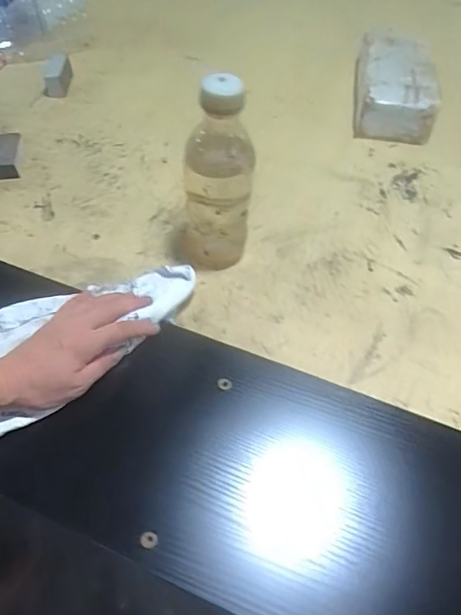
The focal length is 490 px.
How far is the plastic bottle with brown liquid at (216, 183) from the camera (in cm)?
51.0
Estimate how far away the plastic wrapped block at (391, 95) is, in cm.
74.5
